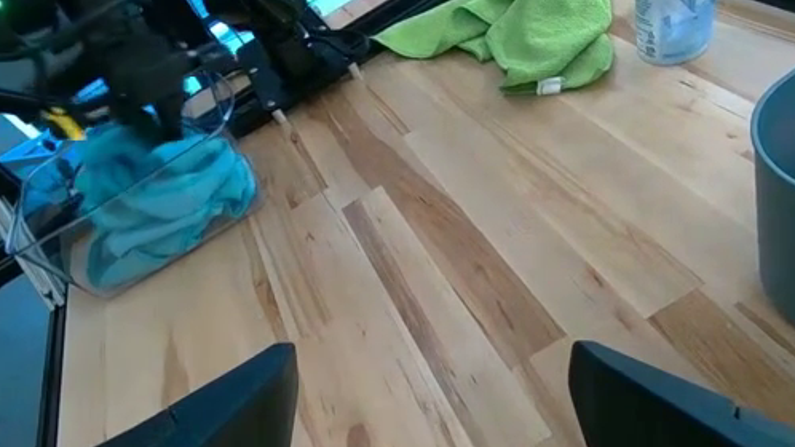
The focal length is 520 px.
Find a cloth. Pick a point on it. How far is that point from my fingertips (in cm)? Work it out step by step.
Where the fingertips would meet: pixel (441, 363), depth: about 10.9 cm
Cloth: pixel (160, 189), depth: about 47.9 cm
Forward = object depth - fingertip depth = 47.9 - 10.9 = 37.0 cm
Right of the fingertips: about -22.5 cm
Down from the fingertips: about -9.8 cm
Straight-line distance = sqrt(forward^2 + right^2 + down^2) = sqrt(37.0^2 + (-22.5)^2 + (-9.8)^2) = 44.4 cm
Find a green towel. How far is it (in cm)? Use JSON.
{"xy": [535, 27], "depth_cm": 50.2}
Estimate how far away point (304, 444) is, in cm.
35.9
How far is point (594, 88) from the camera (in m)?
0.463
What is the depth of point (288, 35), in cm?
59.8
